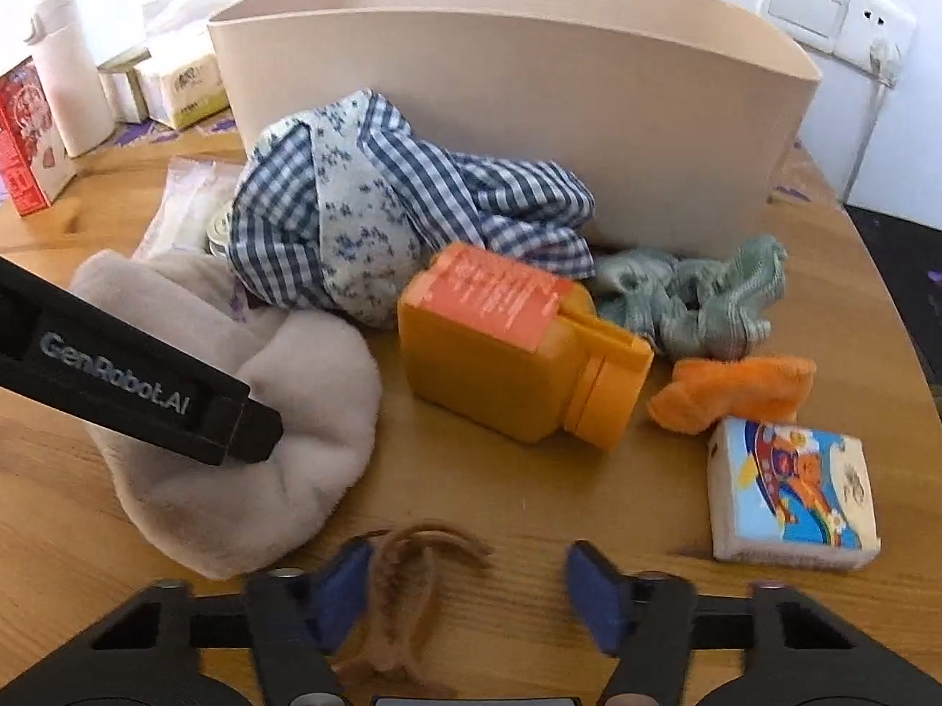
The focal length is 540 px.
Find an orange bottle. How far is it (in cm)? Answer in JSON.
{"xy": [507, 344], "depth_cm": 15.2}
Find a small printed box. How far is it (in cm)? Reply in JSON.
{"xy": [788, 493], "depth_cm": 15.8}
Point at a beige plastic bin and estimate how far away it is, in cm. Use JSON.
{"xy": [669, 96], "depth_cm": 16.5}
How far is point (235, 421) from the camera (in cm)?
13.4
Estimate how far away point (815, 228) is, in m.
0.289
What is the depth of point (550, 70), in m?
0.166
